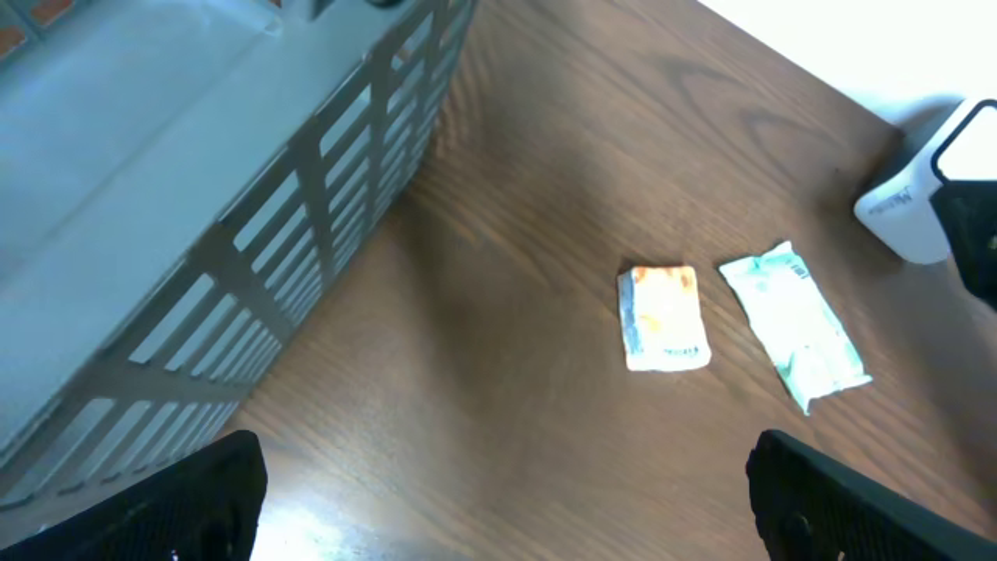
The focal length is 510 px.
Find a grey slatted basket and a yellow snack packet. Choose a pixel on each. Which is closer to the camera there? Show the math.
Grey slatted basket: at (144, 405), depth: about 15.5 cm
Yellow snack packet: at (665, 343), depth: about 36.2 cm
Depths: 15.5 < 36.2
Answer: grey slatted basket
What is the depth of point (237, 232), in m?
0.135
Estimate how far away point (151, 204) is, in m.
0.114
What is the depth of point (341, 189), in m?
0.202
